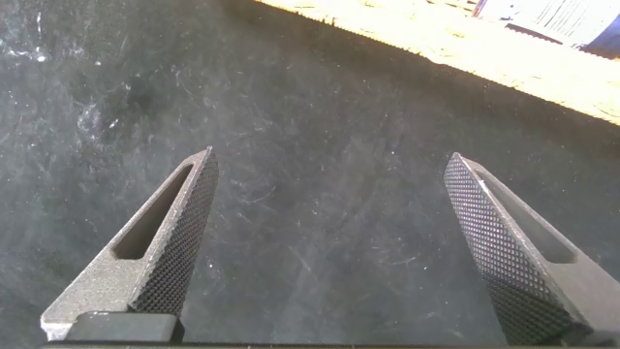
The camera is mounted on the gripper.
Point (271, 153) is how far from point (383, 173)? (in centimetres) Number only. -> 9.1
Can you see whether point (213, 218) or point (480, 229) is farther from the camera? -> point (213, 218)
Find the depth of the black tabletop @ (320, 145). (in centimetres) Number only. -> 25.1
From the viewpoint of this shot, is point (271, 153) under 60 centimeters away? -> yes
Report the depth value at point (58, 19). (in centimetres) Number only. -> 29.2
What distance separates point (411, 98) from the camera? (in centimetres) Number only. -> 23.5
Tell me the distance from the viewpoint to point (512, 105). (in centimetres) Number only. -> 22.2
